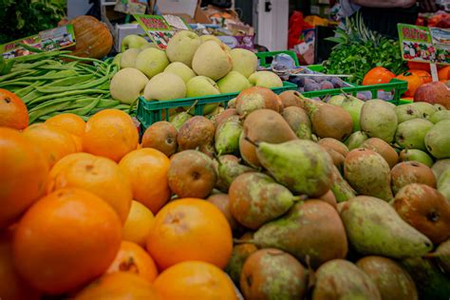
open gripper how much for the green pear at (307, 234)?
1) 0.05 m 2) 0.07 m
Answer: 2
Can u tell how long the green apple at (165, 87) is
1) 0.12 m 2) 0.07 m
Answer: 2
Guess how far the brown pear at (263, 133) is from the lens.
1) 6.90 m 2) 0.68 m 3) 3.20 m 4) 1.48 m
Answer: 2
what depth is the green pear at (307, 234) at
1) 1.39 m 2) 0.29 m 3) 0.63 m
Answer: 3
